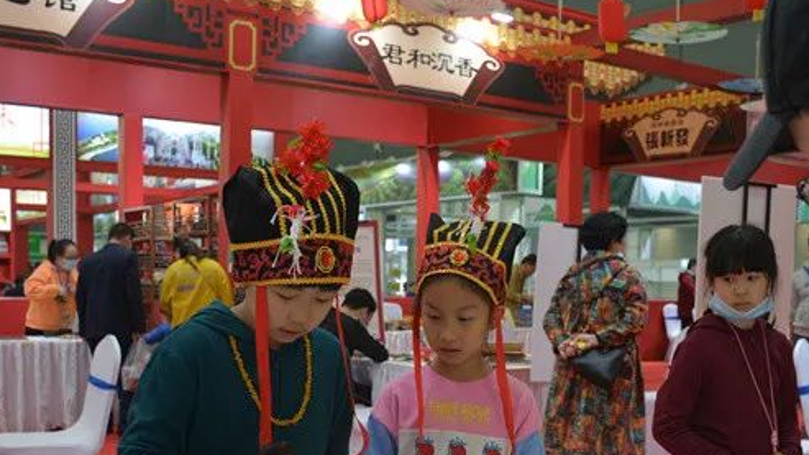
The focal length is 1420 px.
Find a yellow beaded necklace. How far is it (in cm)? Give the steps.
Pixel: (255, 390)
Opposite edges: (230, 350), (309, 401)
Size in the image = sqrt((309 - 230)^2 + (401 - 350)^2) = 94 px
True size ≈ 16.6 cm
Distance = focal length * true size / size in the image = 1420 * 16.6 / 94 = 250.8 cm
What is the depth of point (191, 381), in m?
2.386
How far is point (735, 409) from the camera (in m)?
3.502
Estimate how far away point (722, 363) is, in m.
3.502
